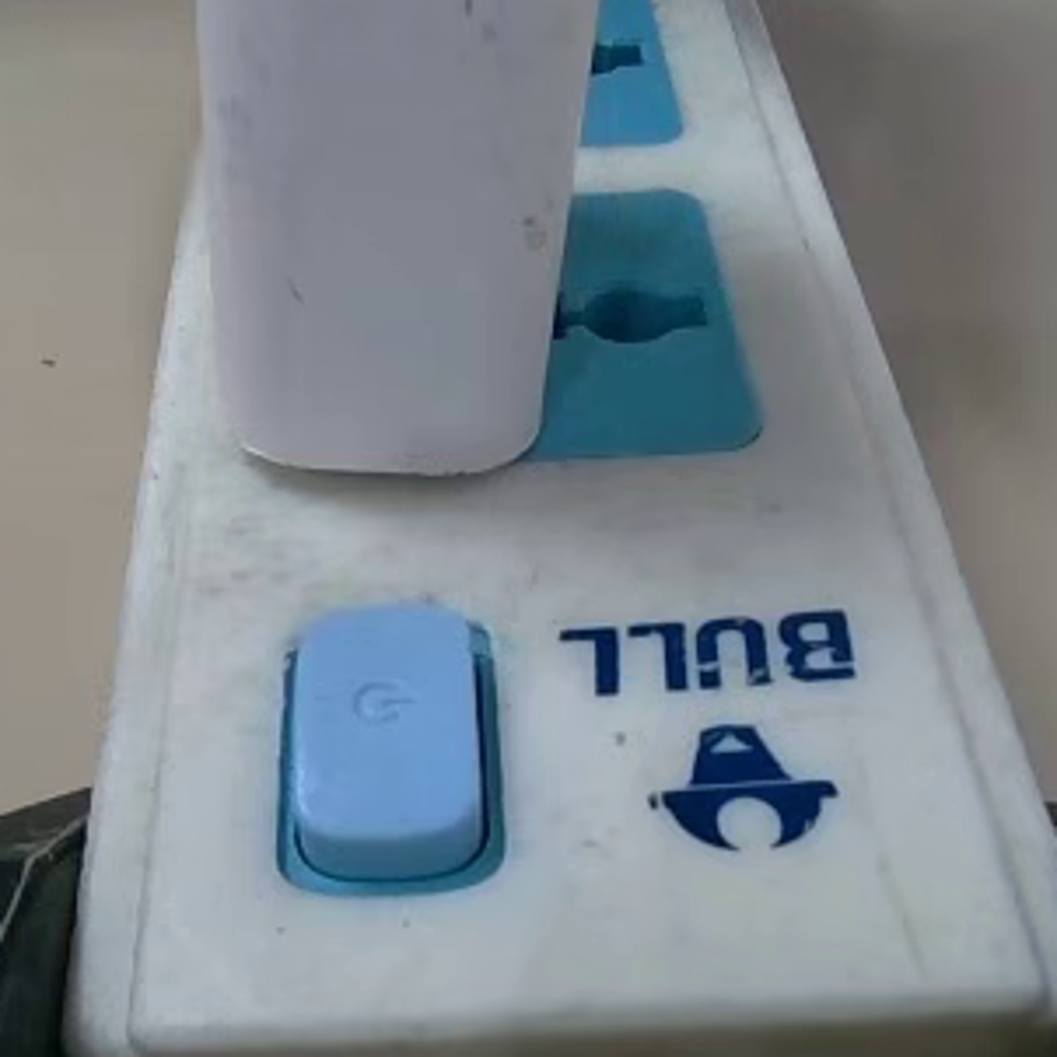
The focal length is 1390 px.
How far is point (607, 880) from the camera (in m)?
0.08
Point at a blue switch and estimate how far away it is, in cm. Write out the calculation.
Position in the image: (386, 736)
Opposite edges: (288, 743), (481, 743)
Size in the image = 481 - 288 = 193 px
Real size ≈ 1.1 cm
Depth = focal length × real size / size in the image = 1390 × 1.1 / 193 = 7.9 cm
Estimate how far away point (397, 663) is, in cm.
8.3
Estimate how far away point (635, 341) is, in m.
0.11
